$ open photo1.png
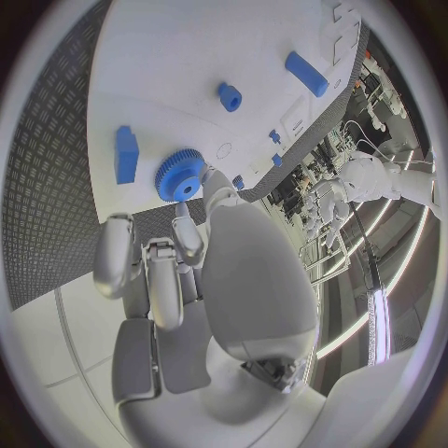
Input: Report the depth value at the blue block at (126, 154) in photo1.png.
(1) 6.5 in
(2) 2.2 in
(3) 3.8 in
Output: 2
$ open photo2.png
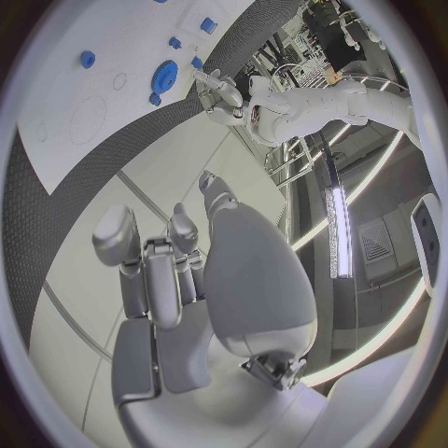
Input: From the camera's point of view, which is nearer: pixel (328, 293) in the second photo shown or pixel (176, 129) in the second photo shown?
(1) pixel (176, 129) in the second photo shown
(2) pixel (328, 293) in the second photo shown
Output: 1
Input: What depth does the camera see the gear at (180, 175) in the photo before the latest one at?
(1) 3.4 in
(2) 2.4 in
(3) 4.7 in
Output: 3
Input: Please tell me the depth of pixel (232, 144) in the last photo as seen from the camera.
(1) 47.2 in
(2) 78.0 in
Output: 1
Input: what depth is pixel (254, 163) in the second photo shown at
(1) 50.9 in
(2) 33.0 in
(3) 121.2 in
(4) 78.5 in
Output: 1
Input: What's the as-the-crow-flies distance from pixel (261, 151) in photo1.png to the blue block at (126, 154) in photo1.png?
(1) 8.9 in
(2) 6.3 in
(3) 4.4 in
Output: 1
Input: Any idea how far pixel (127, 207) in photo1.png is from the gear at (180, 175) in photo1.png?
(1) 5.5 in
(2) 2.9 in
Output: 2
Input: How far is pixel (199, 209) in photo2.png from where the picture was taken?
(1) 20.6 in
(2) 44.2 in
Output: 2
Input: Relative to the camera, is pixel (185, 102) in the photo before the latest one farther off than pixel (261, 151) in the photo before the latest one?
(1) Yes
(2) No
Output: 2
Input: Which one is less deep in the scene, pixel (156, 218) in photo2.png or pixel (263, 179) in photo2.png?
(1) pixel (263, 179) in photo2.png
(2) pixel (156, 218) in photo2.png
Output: 2
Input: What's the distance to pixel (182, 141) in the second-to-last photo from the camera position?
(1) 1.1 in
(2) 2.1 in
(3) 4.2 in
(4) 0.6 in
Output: 3
